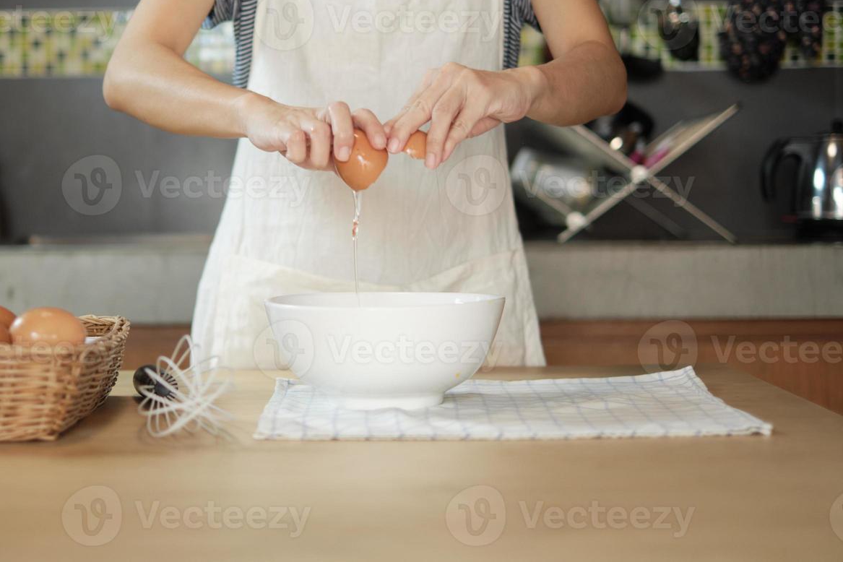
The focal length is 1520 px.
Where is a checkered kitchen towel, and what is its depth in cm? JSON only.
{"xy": [521, 410], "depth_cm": 128.0}
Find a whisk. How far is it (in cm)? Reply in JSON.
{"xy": [182, 394], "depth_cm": 131.0}
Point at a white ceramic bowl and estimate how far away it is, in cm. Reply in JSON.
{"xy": [383, 342], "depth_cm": 123.6}
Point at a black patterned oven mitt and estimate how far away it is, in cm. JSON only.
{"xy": [776, 6], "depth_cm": 281.4}
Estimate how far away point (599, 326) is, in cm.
240.0
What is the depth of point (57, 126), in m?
2.923
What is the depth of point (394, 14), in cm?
184.0
